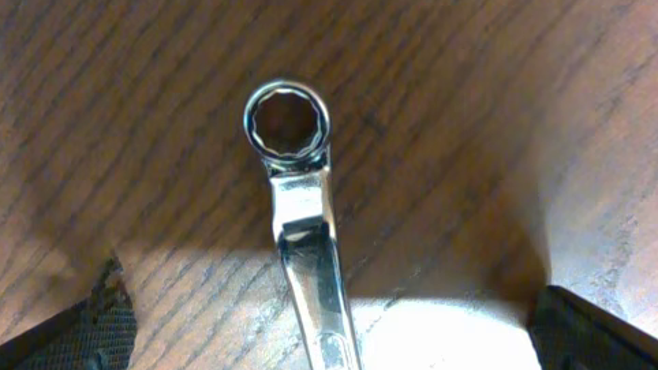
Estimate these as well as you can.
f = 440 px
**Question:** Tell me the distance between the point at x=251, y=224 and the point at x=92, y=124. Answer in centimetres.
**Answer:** 3.7 centimetres

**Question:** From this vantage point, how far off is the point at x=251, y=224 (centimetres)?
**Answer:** 9.3 centimetres

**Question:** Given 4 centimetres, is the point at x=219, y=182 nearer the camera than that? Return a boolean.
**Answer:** false

